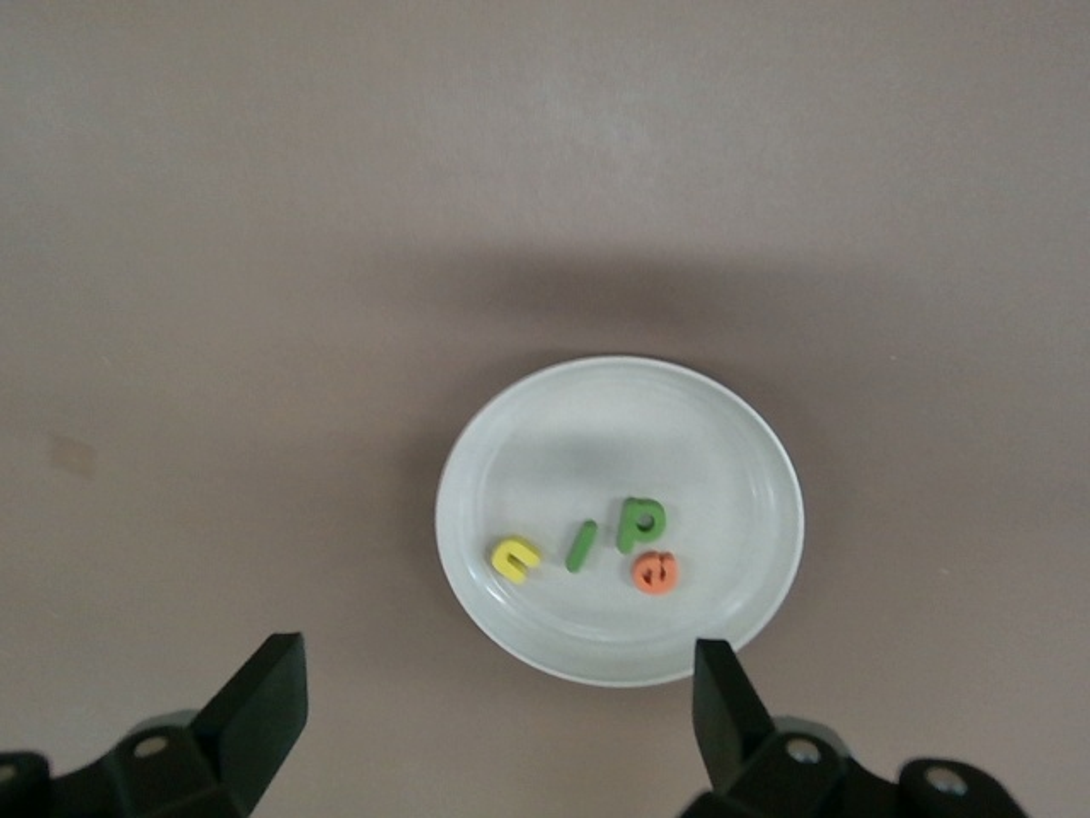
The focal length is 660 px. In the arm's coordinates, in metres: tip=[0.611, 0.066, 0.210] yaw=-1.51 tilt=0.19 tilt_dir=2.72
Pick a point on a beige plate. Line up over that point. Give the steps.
Beige plate: at (631, 428)
Where the gripper would land: (558, 414)
Gap right in the picture ≈ 0.041 m
Gap up in the picture ≈ -0.007 m
Picture right, in the arm's axes = (cos(yaw), sin(yaw)) = (cos(-1.51), sin(-1.51)) = (0.061, -0.998)
Picture up, in the arm's axes = (-sin(yaw), cos(yaw)) = (0.998, 0.061)
Move = gap right × picture right + gap up × picture up = 0.041 × (0.061, -0.998) + (-0.007) × (0.998, 0.061) = (-0.004, -0.041) m
New position = tip + move = (0.611, 0.066) + (-0.004, -0.041) = (0.607, 0.025) m
Length of the move = √((-0.004)² + (-0.041)²) = 0.041 m
Lined up to begin with (within 0.02 m)? 0.041 ≥ 0.02, so no
